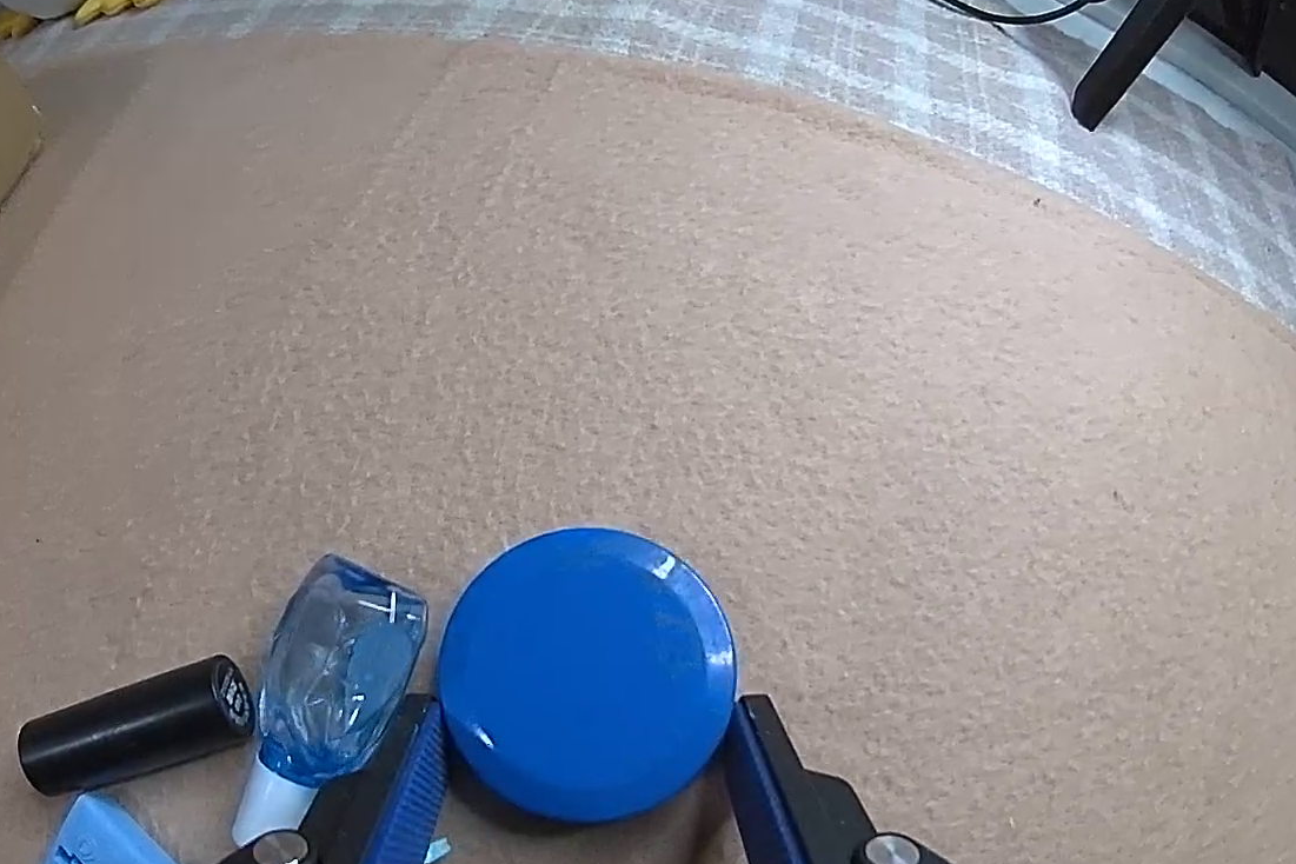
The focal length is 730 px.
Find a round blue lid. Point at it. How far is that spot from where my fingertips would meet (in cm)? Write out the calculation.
Where the fingertips would meet: pixel (589, 727), depth ≈ 12.9 cm
Round blue lid: pixel (590, 657), depth ≈ 11.5 cm
Forward = object depth − fingertip depth = 11.5 − 12.9 = -1.4 cm
Right of the fingertips ≈ 0.0 cm
Down from the fingertips ≈ -1.6 cm
Straight-line distance = √(forward² + right² + down²) = √((-1.4)² + 0.0² + (-1.6)²) = 2.1 cm
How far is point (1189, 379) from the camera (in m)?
0.15
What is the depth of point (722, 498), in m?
0.14
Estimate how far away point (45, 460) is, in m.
0.15
